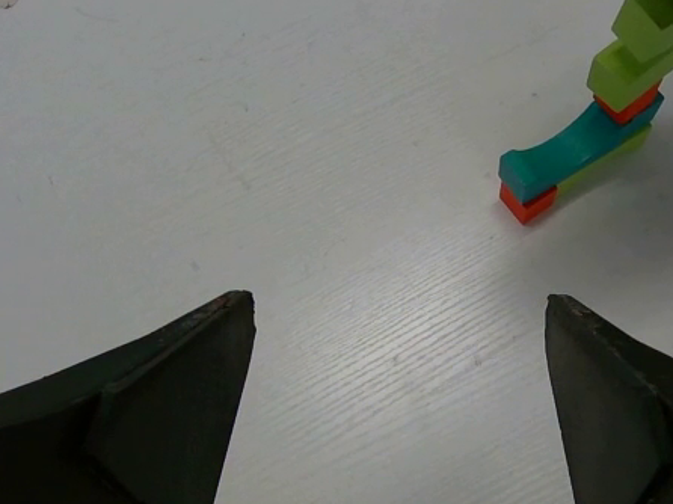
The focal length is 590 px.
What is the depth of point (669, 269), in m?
0.36
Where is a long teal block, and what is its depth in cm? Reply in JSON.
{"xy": [530, 171], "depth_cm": 33.7}
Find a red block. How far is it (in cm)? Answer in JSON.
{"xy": [527, 212], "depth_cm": 36.0}
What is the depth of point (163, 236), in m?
0.39
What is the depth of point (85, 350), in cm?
36.9
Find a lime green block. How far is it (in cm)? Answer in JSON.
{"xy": [651, 15], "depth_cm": 26.4}
